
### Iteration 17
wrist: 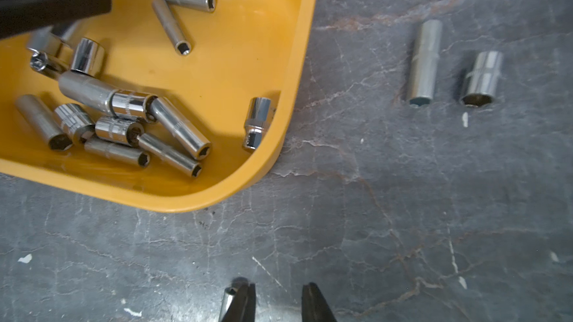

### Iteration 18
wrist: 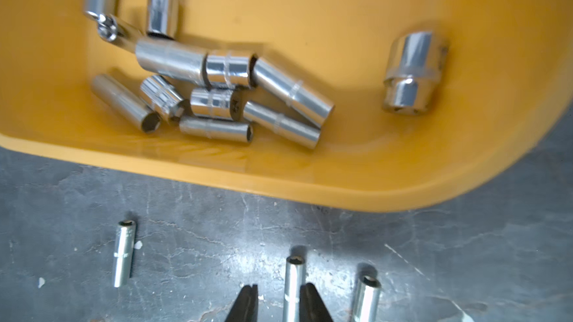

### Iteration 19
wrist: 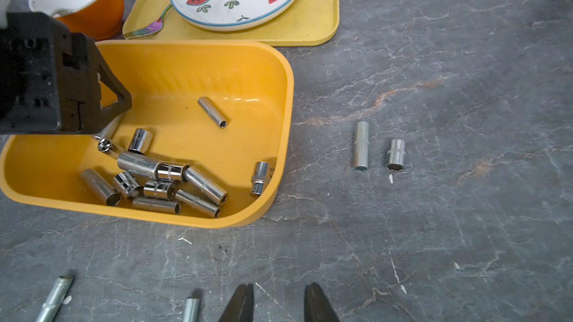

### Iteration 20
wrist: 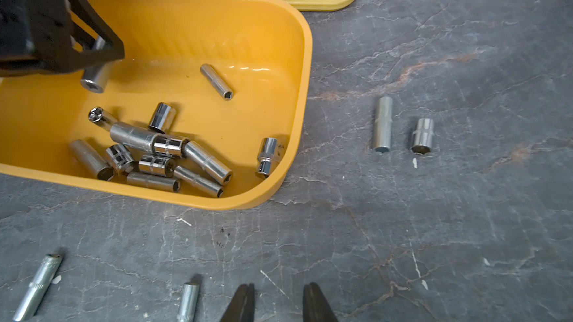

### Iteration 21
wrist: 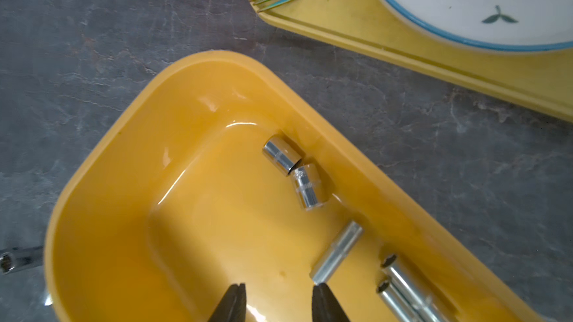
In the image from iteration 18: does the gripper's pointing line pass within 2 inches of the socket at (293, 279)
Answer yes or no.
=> yes
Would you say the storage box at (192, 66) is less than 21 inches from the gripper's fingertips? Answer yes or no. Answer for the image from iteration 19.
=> yes
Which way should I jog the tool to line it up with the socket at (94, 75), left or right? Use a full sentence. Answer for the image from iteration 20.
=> To center on the socket at (94, 75), the arm must translate left.
